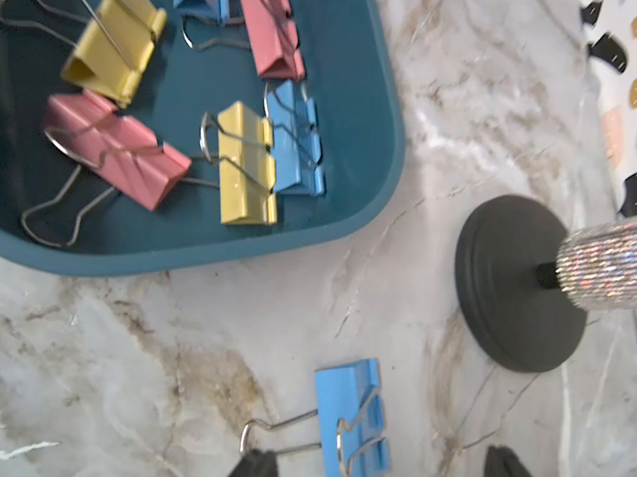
Query: Which direction, right or left, is a sideways-moving arm going if it passes over the pink clip seen at 103,140 before the blue binder clip seen at 289,110?
Result: right
Query: If a tool sweeps the blue binder clip seen at 289,110 leftward in the camera image, does the blue binder clip seen at 289,110 get closer to the pink clip seen at 103,140?
Result: yes
